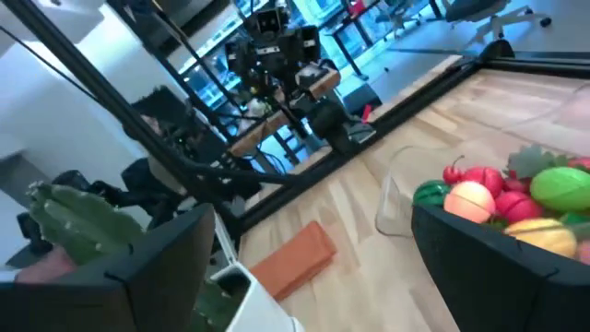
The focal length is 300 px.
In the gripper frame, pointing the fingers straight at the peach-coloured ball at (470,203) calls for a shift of 18.7 centimeters right and 10.2 centimeters down.
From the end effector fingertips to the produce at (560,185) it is 32.8 centimeters.
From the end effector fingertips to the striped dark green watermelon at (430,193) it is 34.0 centimeters.
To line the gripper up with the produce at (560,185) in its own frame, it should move 26.2 centimeters right and 7.2 centimeters down.
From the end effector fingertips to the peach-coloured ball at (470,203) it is 29.5 centimeters.
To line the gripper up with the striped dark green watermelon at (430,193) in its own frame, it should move 17.2 centimeters right and 12.1 centimeters down.
